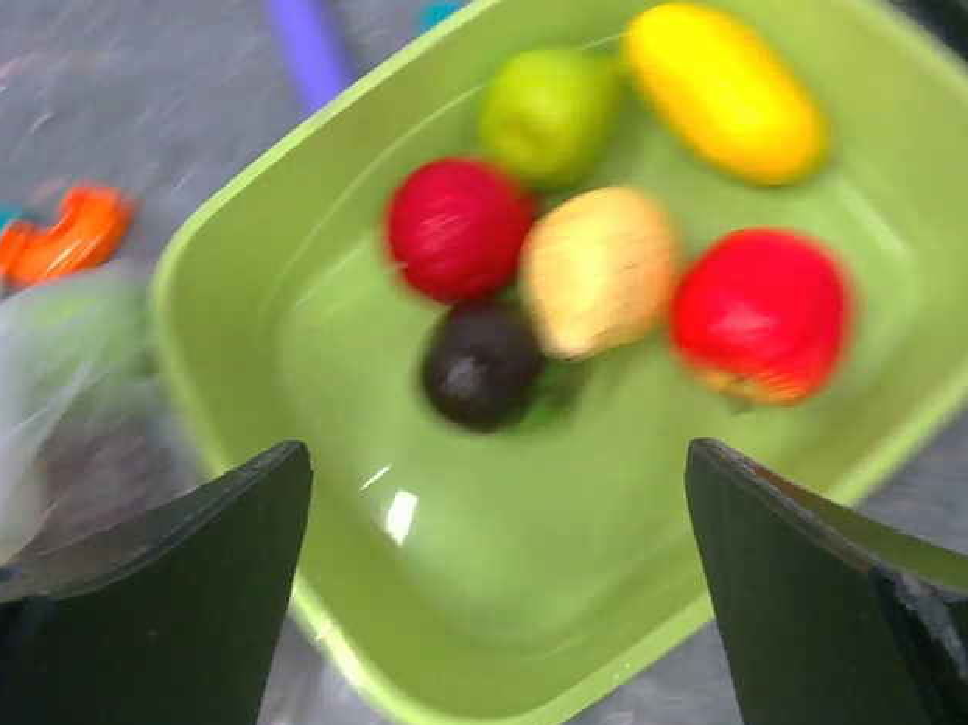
Fingertips: closer than 0.1 meters to the green tray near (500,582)?
[A] No
[B] Yes
A
